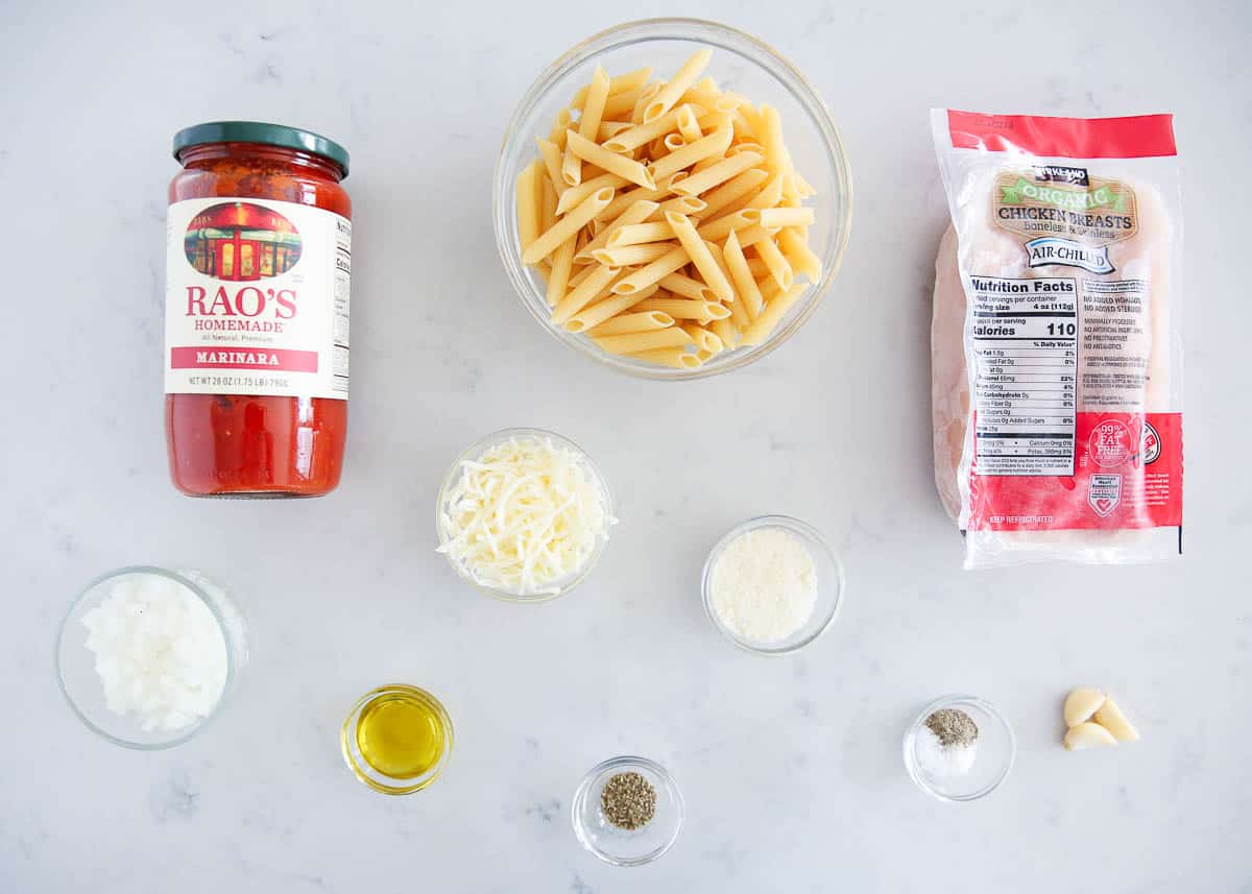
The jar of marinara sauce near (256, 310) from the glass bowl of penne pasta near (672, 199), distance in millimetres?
Around 201 mm

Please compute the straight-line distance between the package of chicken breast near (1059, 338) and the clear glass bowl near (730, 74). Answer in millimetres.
Around 215 mm

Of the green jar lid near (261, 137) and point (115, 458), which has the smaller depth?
The green jar lid near (261, 137)

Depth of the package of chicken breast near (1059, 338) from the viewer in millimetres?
Around 512 mm

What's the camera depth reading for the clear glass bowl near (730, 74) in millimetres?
Around 535 mm

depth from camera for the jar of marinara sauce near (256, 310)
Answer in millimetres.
Around 476 mm

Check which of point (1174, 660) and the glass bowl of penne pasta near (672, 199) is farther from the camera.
Point (1174, 660)

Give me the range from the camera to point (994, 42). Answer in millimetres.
Around 557 mm

